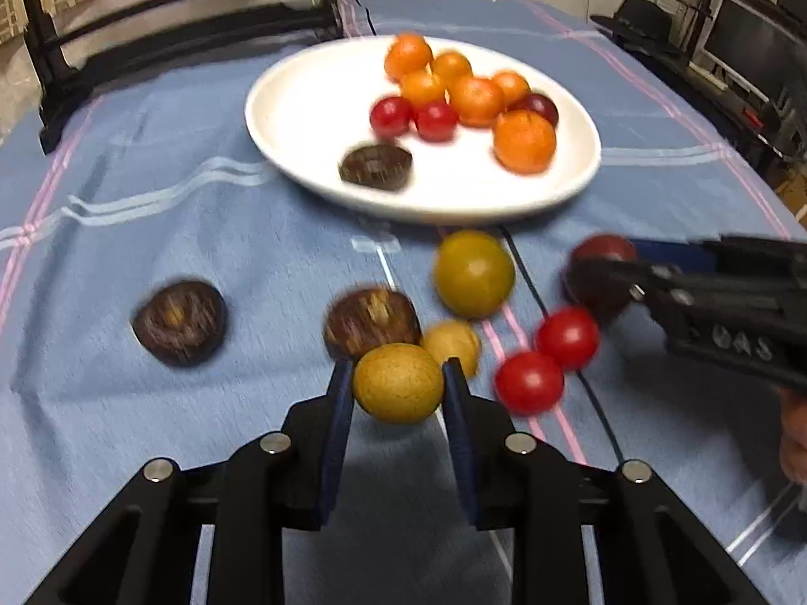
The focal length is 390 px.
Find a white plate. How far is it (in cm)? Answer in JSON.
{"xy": [308, 105], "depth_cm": 28.0}
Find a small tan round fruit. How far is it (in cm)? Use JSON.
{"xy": [396, 382], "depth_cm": 10.8}
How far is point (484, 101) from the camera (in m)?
0.259
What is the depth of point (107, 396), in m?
0.143
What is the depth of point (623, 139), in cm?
30.6
